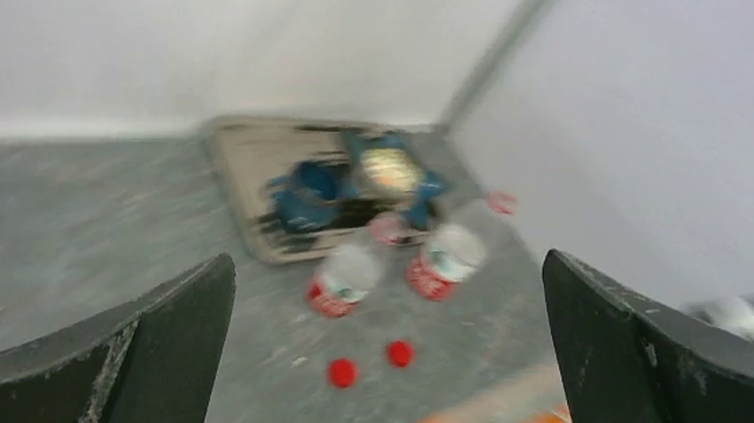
Looking at the gripper camera image, is the blue cup at (305,195) narrower than 7 centimeters?
=> no
Using the wrist camera's axes, express the position of the red label at (427,283) relative to the bottle at (458,249) as left/right, up/down and forward/back distances. (Unit: cm) Positive means left and down and forward.
=> +3.3, +4.7, +3.9
For a robot that picked up the bottle at (458,249), which way would it carry it to reach the blue cup at (305,195), left or right in the frame?
=> left
Is the 3 centimeters opening of the gripper too small for the bottle at (458,249)?
=> yes
